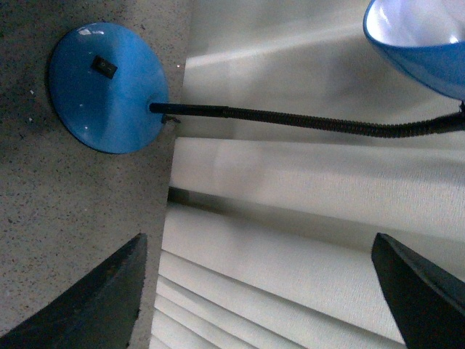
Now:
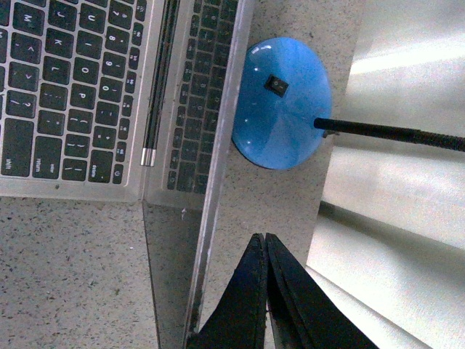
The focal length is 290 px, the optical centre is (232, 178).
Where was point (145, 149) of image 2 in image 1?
out of view
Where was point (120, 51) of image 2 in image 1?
out of view
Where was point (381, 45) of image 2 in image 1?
[208, 45]
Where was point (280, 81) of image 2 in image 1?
[106, 62]
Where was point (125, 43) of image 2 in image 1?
out of view
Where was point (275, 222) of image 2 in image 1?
[123, 208]
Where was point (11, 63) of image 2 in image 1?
out of view
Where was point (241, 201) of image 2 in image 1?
[80, 187]
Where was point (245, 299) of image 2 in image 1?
on the gripper
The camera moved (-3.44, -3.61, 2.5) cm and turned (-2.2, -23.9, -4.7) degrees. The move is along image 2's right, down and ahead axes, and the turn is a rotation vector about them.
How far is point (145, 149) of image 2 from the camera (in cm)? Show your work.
Same point in image 1: out of view, so can't triangulate
Depth by eye ≈ 24.9 cm
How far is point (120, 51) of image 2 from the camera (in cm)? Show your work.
Same point in image 1: out of view, so can't triangulate
Depth by eye ≈ 22.5 cm
